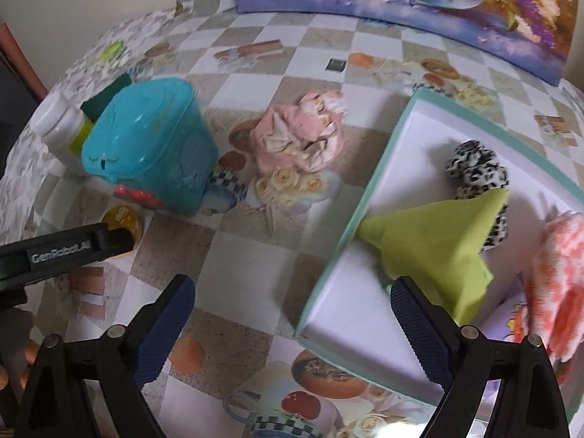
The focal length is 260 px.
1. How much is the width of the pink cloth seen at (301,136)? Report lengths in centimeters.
7.5 cm.
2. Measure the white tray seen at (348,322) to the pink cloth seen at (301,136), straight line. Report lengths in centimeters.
14.1 cm.
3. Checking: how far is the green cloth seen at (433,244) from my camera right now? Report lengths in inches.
4.9 in.
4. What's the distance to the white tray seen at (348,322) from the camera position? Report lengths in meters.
0.158 m.
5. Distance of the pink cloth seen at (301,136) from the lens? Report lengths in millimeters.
200 mm.
